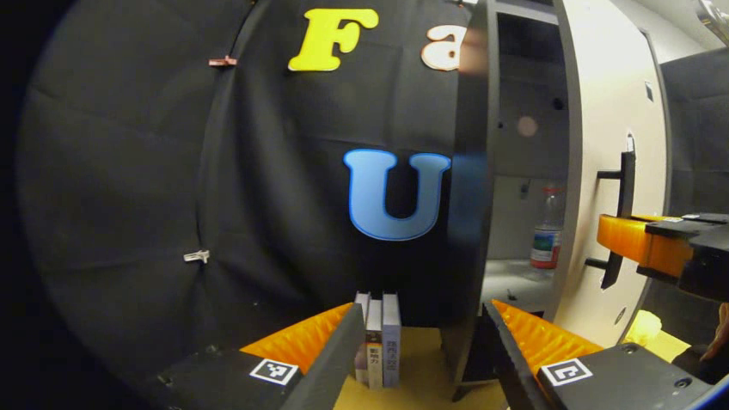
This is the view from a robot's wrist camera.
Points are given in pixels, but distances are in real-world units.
Measured point to point, point (328,150) and point (510,121) are 53.0 cm apart.
Of point (510,121) and point (425,66), the one in front from the camera's view is point (510,121).
The distance between the lens and point (328,150) is 82.2 cm.
The depth at point (441,6) is 78.0 cm.
Of point (278,352) and point (535,283), the more remote from the camera is point (535,283).
The estimated depth of point (281,148) from the camera is 82.6 cm.
